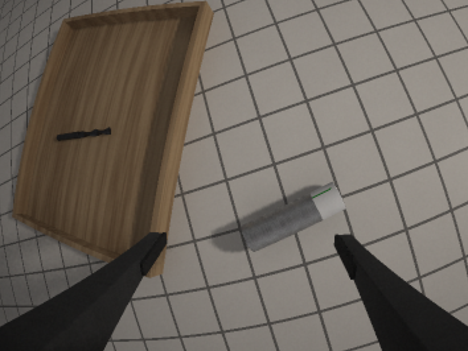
Right or left: which way to slide the gripper toward the drill bit @ (82, 135)? Tell me briefly.
Looks like left.
Does the battery @ (292, 217) appear on the left or right relative to the tool tip? Tell me briefly.
right
To aim at the tray @ (126, 98), where should the TCP go, across and up or down? Tell me briefly.
Move 120 millimeters to the left and 64 millimeters up to align with the tray @ (126, 98).
Figure out the distance from the fingertips to the surface at (214, 145). Tell me briefly.
Around 125 millimeters, I'd say.
